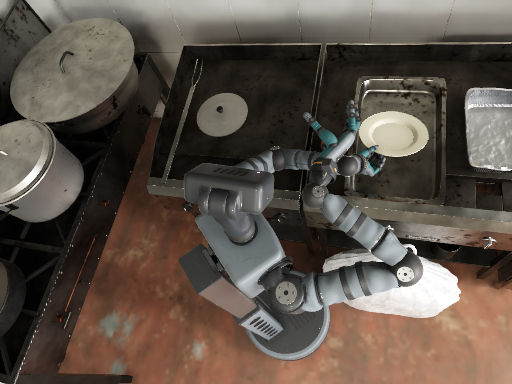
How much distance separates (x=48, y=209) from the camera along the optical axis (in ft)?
5.171

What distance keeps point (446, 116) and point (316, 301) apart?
0.967 meters

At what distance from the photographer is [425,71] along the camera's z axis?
155.2 centimetres

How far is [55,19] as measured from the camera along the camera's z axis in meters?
2.120

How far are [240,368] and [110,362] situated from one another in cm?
78.4

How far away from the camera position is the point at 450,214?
1.287 m

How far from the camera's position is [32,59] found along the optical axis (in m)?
1.833

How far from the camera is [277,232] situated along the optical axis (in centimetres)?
215.2

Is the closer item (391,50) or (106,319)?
(391,50)

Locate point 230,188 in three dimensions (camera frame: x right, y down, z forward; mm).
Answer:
(-52, -7, 779)

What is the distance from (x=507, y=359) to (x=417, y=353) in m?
0.410

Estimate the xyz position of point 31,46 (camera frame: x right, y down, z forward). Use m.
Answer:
(-1.127, -0.730, 1.929)

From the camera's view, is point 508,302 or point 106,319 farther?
point 106,319

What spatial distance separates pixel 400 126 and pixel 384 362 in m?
1.261

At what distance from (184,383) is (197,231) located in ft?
2.906

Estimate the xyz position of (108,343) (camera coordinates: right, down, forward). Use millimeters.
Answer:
(-883, 907, 2300)

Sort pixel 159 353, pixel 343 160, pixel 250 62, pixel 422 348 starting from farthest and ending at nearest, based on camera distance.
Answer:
pixel 159 353 → pixel 422 348 → pixel 250 62 → pixel 343 160

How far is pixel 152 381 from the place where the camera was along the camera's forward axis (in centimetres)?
215.5

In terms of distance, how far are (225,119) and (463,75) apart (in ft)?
3.163

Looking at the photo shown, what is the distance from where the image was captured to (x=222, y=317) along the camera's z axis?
2.229 metres

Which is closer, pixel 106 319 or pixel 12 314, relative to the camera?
pixel 12 314

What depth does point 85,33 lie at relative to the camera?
1833 millimetres

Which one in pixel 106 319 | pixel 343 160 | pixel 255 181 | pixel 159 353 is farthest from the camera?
pixel 106 319
